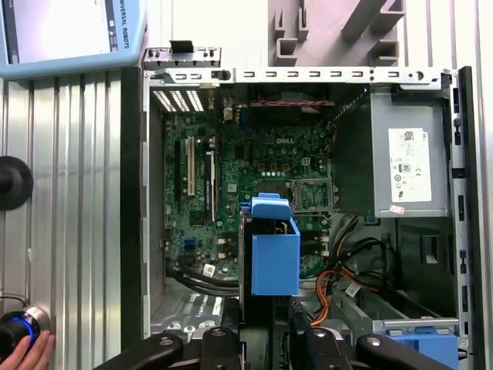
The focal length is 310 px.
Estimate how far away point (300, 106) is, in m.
0.330
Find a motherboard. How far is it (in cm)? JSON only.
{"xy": [273, 157], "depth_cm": 45.8}
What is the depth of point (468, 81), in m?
0.310
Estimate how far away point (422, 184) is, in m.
0.318
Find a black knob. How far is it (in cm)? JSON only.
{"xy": [16, 176], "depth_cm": 45.6}
